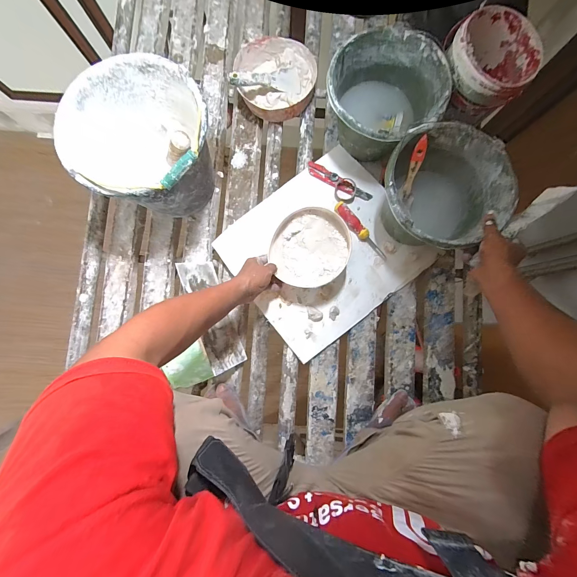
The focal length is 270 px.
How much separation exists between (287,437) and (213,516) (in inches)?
18.83

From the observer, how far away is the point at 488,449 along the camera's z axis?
0.917ft

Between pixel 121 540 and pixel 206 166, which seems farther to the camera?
pixel 206 166

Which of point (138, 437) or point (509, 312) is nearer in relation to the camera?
point (138, 437)

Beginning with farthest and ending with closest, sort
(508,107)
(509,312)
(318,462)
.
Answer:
(508,107) > (318,462) > (509,312)

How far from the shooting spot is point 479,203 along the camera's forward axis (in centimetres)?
58.4

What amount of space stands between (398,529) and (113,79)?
81.2 cm

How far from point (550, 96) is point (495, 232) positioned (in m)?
1.405

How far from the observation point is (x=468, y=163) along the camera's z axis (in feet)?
1.896

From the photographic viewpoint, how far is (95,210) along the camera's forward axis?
0.704 m

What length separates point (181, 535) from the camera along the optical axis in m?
0.174

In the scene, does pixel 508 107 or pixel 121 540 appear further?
pixel 508 107

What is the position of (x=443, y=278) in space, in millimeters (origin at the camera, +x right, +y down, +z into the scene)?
(388, -25, 680)

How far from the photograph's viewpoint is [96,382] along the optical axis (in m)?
0.244

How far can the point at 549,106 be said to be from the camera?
127.8 centimetres

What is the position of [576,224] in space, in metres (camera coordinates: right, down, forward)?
(1.107, -0.246, 1.045)

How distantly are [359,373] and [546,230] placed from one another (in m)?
1.153

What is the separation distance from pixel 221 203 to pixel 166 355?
0.495 meters

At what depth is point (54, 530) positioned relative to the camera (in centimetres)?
14.6

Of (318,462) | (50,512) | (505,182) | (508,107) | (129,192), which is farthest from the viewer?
(508,107)

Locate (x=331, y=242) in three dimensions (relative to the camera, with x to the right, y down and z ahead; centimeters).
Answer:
(9.7, -10.2, 60.8)

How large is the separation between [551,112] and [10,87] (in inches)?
123.78

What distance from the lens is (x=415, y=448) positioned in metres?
0.344
